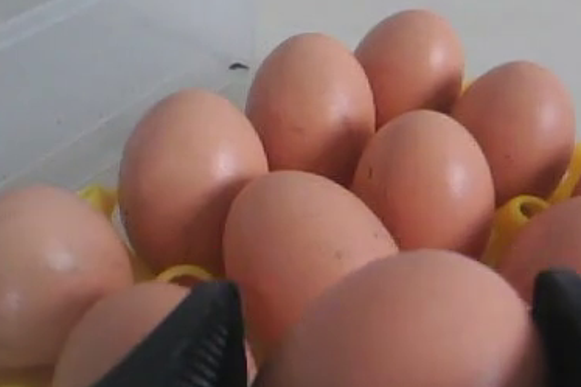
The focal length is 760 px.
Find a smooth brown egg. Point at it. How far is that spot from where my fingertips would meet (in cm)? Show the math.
Where the fingertips would meet: pixel (384, 335), depth ≈ 12.0 cm
Smooth brown egg: pixel (424, 176), depth ≈ 19.9 cm
Ahead = object depth - fingertip depth = 19.9 - 12.0 = 7.9 cm
Right of the fingertips ≈ 1.1 cm
Down from the fingertips ≈ -1.9 cm
Straight-line distance = √(ahead² + right² + down²) = √(7.9² + 1.1² + (-1.9)²) = 8.2 cm
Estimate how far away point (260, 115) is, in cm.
22.7
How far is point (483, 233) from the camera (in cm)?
20.9
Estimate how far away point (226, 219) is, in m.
0.194
